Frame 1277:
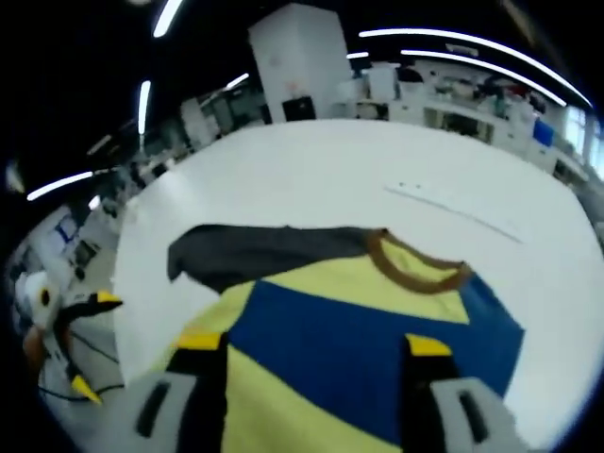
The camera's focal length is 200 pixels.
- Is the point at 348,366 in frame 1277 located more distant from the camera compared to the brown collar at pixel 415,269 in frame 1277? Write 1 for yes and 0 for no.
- 0
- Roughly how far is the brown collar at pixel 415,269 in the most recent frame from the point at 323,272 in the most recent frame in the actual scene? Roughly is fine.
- Roughly 11cm in a straight line.
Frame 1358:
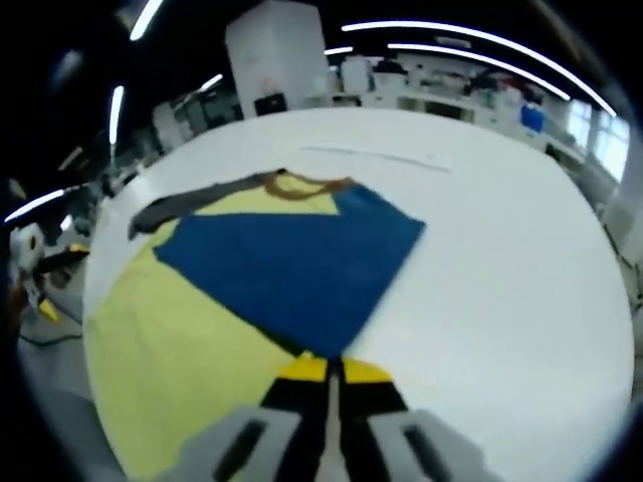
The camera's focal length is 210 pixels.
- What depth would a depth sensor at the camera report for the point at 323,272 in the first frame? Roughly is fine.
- Maybe 23cm.
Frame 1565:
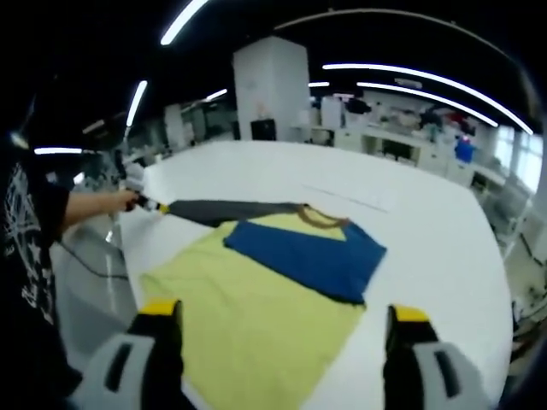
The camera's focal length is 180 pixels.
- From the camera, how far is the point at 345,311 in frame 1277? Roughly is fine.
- Approximately 19cm.
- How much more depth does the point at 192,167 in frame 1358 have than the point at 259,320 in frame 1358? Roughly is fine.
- 38cm, approximately.
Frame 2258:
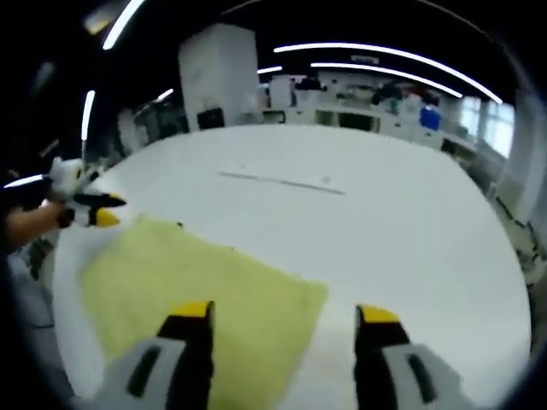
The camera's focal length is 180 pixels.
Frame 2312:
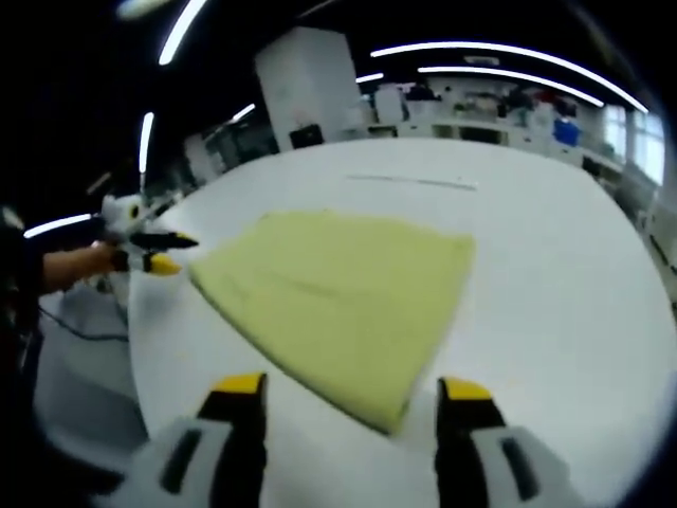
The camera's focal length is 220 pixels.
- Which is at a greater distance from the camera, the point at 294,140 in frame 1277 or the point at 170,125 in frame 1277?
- The point at 170,125 in frame 1277, by depth.
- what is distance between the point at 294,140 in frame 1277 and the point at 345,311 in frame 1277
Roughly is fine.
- I'd say 74cm.
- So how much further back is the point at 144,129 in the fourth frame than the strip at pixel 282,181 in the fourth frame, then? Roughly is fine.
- The point at 144,129 in the fourth frame is farther by 341cm.
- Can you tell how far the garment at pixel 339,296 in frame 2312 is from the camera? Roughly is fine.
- Close to 20cm.
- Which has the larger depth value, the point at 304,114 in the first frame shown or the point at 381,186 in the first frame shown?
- The point at 304,114 in the first frame shown is the farther one.
